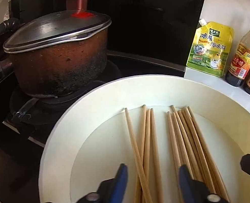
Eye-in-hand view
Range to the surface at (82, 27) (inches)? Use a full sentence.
Along the camera's viewing axis, the surface at (82, 27) is 7.4 in out.
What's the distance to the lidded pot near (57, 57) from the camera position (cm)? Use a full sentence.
The lidded pot near (57, 57) is at a depth of 19.1 cm.
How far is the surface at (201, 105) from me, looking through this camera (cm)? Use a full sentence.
Looking through the camera, the surface at (201, 105) is about 24.4 cm away.
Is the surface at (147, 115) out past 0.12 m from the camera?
Yes
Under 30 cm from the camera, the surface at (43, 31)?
Yes
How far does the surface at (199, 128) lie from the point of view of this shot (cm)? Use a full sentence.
The camera is separated from the surface at (199, 128) by 21.9 cm.
